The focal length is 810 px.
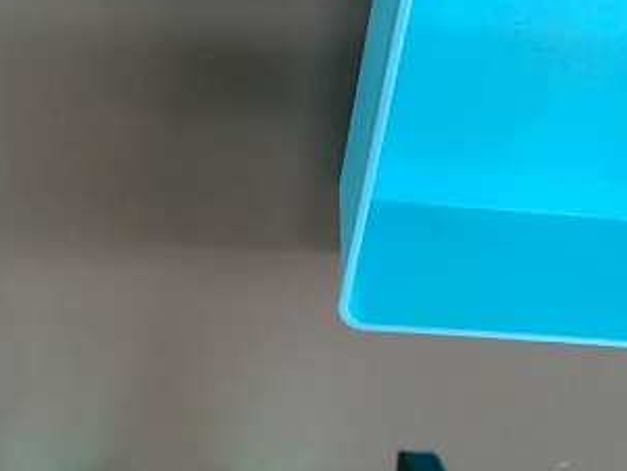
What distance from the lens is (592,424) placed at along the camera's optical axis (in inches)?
23.59

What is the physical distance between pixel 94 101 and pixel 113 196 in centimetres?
6.2

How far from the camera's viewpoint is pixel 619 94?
0.444 m

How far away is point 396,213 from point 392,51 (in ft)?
0.530

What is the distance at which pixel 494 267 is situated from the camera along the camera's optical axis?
44.0 cm

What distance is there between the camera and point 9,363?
53.1cm

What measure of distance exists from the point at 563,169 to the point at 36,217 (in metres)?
0.304

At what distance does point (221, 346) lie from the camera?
0.533 m

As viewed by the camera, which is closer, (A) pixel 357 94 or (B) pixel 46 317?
(A) pixel 357 94

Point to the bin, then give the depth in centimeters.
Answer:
(569, 280), 44.0 centimeters

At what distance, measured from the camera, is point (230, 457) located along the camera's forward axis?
59.9 cm

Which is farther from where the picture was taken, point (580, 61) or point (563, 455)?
point (563, 455)

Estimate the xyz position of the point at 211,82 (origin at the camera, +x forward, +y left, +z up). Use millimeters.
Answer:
(421, 54, 81)

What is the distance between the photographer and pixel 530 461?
2.030 ft

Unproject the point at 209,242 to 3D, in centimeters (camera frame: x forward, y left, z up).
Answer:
(48.3, 6.3, -0.4)

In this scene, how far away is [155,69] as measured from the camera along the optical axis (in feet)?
1.358

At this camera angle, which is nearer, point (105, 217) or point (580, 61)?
point (580, 61)

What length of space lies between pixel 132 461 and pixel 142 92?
303 mm
